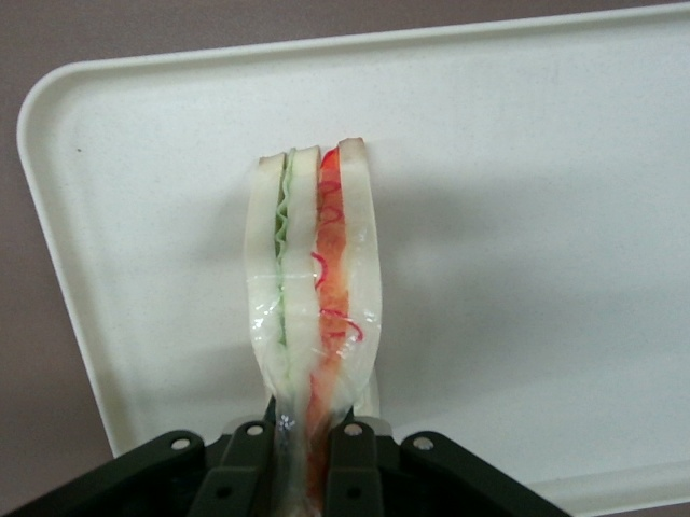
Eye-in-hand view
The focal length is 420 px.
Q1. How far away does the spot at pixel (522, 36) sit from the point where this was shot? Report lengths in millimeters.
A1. around 183 millimeters

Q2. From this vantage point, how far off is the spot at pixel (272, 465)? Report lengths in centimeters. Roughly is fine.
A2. around 11 centimeters

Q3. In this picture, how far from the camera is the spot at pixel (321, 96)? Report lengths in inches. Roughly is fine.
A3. around 7 inches

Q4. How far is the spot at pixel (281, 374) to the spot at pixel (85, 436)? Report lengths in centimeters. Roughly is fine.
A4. around 16 centimeters

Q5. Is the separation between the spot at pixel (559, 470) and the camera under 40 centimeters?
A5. yes

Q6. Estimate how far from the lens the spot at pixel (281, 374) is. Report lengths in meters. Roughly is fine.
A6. around 0.12 meters

